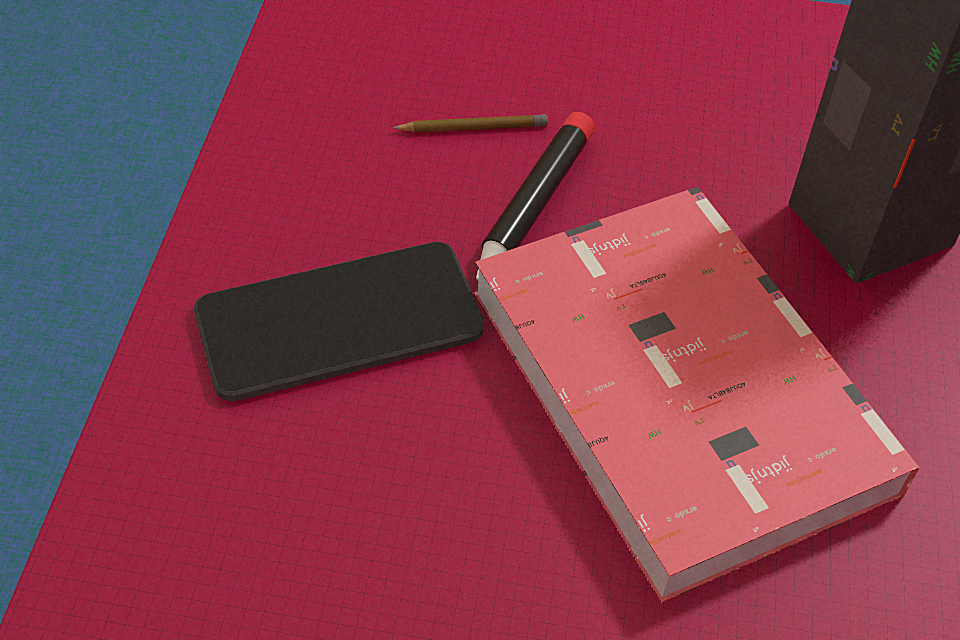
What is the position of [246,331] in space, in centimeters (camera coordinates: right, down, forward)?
(-12.7, 0.6, 72.0)

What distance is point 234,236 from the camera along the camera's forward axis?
0.774 m

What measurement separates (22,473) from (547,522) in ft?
3.183

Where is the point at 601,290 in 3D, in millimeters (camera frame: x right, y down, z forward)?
(66, -16, 721)

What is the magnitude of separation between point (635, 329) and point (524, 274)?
69 mm

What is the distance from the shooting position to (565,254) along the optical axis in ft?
2.415

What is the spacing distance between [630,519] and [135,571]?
0.241 meters

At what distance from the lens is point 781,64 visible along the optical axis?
34.86 inches

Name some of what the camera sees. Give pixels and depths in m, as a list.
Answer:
- phone (336,320): 0.727 m
- book (689,390): 0.681 m

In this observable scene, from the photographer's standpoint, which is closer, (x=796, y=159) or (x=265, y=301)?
(x=265, y=301)

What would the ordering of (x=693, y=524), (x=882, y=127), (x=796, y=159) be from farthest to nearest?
(x=796, y=159), (x=882, y=127), (x=693, y=524)

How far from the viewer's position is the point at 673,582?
0.629 m

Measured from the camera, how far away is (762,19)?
91.4cm

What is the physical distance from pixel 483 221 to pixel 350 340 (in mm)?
122

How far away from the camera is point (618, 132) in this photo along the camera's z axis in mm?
839

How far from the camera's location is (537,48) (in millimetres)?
887

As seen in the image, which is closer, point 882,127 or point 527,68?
point 882,127

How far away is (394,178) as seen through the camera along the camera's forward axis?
0.807m
